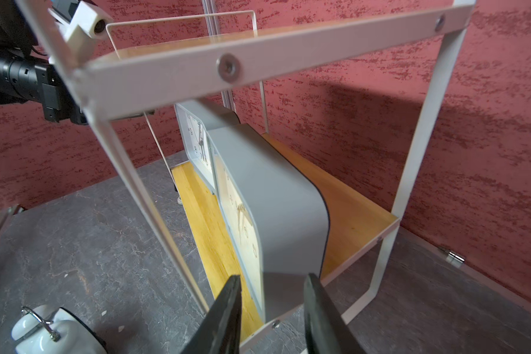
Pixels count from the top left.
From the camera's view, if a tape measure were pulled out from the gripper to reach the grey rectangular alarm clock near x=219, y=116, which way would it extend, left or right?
Left.
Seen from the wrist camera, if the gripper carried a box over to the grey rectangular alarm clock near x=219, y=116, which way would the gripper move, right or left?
Left.
